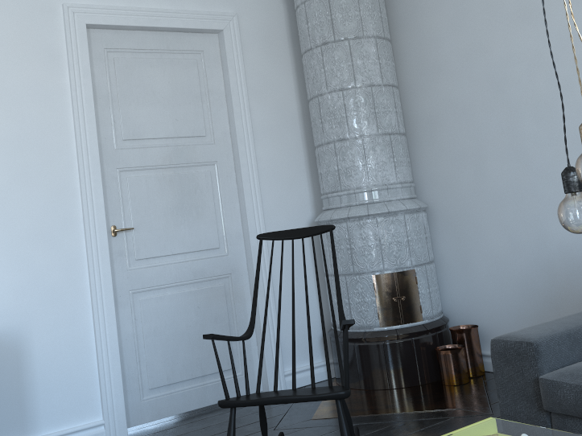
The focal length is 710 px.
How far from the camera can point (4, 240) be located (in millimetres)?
3745

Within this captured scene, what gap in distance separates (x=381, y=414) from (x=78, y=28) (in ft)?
8.93

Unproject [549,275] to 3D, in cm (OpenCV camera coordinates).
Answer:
(142, 31, 401)

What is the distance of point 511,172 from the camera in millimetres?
4121

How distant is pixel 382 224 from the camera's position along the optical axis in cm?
434

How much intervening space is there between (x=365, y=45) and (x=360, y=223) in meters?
1.12

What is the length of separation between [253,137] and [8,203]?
63.4 inches

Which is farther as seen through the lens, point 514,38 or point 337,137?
point 337,137

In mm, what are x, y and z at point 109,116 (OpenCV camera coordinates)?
(-1087, -605, 4166)

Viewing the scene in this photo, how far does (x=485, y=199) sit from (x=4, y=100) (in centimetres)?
283

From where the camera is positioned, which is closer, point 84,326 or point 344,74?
point 84,326

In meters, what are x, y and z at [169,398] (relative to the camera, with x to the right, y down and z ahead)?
(-0.71, 1.04, 4.25)

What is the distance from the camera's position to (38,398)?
3793 mm

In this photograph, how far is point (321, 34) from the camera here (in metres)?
4.45

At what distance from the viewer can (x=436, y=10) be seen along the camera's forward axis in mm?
4426

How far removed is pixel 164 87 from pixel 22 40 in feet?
2.96

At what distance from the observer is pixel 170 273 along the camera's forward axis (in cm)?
431

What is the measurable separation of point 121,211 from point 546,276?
7.98 feet

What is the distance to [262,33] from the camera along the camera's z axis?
4.75 metres

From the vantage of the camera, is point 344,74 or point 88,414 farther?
point 344,74

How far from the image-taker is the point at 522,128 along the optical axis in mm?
4021
